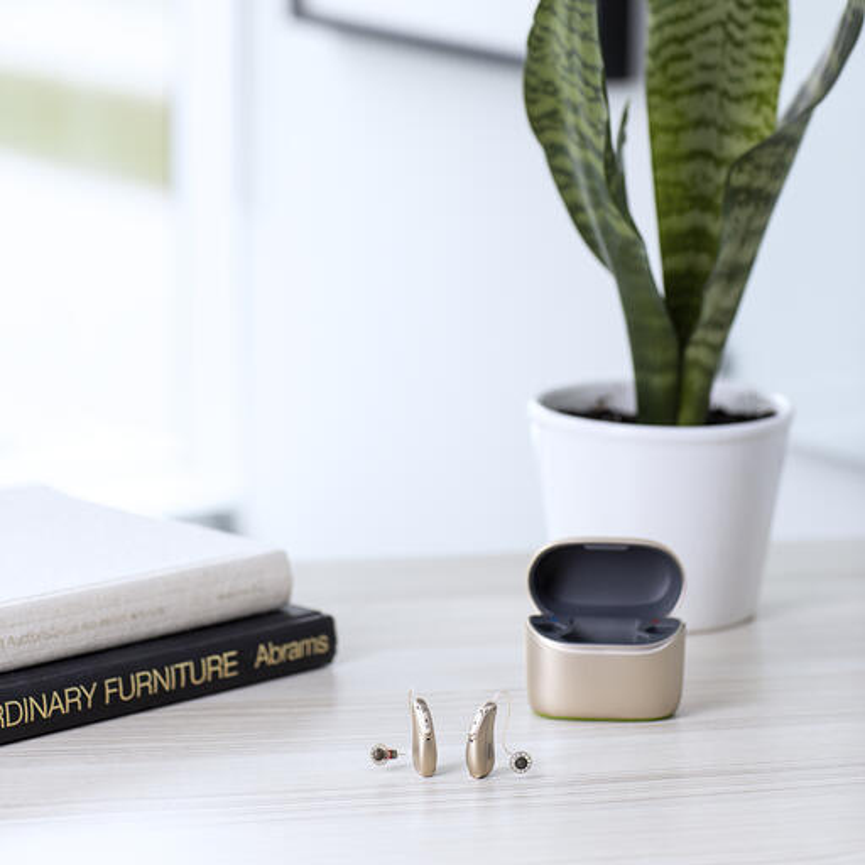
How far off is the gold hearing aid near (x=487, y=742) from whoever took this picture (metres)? 0.689 metres
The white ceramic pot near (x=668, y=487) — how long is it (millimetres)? 121 millimetres
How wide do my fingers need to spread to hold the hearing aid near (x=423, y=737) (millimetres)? 8 millimetres
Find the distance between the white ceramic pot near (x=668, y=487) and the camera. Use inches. 33.1 inches
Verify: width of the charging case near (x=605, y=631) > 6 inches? no
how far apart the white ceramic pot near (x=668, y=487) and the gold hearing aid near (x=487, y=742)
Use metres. 0.197 metres
